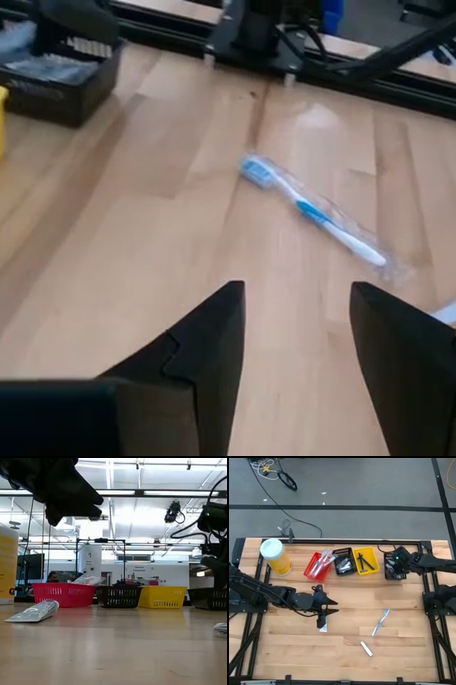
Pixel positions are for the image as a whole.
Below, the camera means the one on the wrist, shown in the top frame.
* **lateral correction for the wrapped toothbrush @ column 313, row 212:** right
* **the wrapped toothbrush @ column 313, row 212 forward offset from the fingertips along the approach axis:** 25 cm
